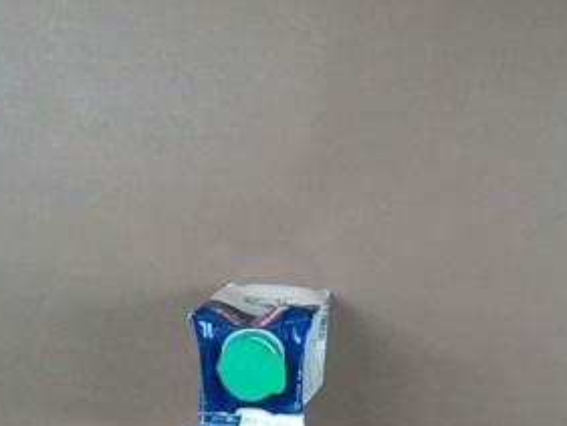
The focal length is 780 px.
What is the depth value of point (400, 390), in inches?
About 21.9 inches.
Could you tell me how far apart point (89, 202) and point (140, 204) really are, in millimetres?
About 37 millimetres.
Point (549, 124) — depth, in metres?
About 0.550 metres.
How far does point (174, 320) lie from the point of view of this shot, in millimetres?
About 573 millimetres.
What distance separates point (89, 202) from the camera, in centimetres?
About 58.0 centimetres.
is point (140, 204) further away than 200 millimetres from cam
Yes.
